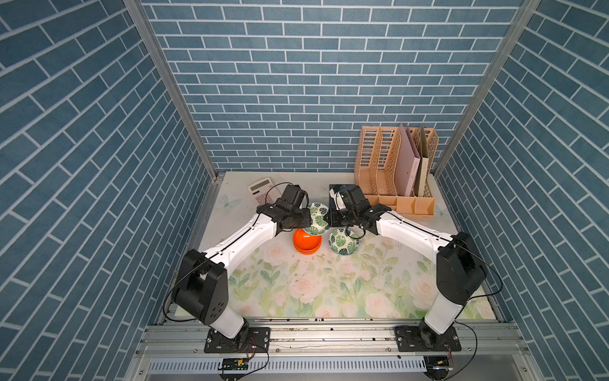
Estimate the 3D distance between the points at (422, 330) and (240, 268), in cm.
65.6
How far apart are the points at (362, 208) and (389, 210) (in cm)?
8.4
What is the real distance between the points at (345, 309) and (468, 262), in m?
0.46
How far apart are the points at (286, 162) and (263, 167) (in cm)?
13.1
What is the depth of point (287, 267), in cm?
91.4
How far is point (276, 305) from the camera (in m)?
0.82
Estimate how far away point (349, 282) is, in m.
0.88
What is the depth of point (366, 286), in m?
0.87
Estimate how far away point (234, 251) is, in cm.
48.6
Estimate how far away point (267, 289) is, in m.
0.86
